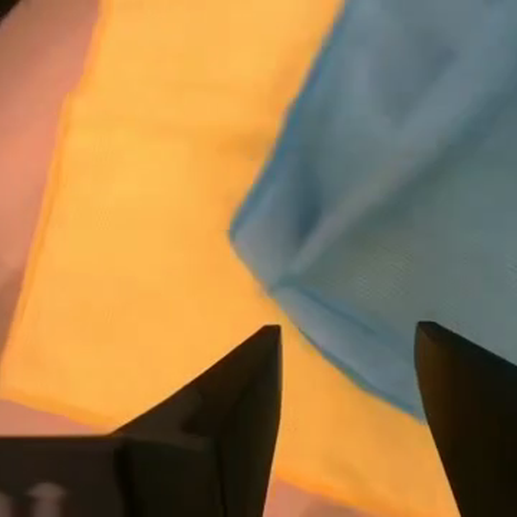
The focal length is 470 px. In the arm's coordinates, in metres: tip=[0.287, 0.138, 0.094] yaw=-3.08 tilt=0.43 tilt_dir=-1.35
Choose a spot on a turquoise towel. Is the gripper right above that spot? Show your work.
Turquoise towel: pixel (504, 193)
Spot straight below the gripper: (343, 323)
Gap right in the image ≈ 0.072 m
Gap up in the image ≈ 0.057 m
Image right, in the arm's axes = (cos(yaw), sin(yaw)) = (cos(-3.08), sin(-3.08)) = (-0.998, -0.062)
Image up, in the arm's axes = (-sin(yaw), cos(yaw)) = (0.062, -0.998)
Move = gap right × image right + gap up × image up = 0.072 × (-0.998, -0.062) + 0.057 × (0.062, -0.998) = (-0.068, -0.061) m
New position = tip + move = (0.287, 0.138) + (-0.068, -0.061) = (0.219, 0.077) m
Length of the move = √((-0.068)² + (-0.061)²) = 0.091 m
Lined up (within 0.02 m)? 0.091 ≥ 0.02, so no
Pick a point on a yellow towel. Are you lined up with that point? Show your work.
Yellow towel: pixel (144, 300)
Spot straight below the gripper: (343, 323)
Gap right in the image ≈ -0.093 m
Gap up in the image ≈ 0.010 m
Image right, in the arm's axes = (cos(yaw), sin(yaw)) = (cos(-3.08), sin(-3.08)) = (-0.998, -0.062)
Image up, in the arm's axes = (-sin(yaw), cos(yaw)) = (0.062, -0.998)
Move = gap right × image right + gap up × image up = -0.093 × (-0.998, -0.062) + 0.010 × (0.062, -0.998) = (0.093, -0.004) m
New position = tip + move = (0.287, 0.138) + (0.093, -0.004) = (0.380, 0.134) m
Length of the move = √(0.093² + (-0.004)²) = 0.093 m
Lined up (within 0.02 m)? 0.093 ≥ 0.02, so no
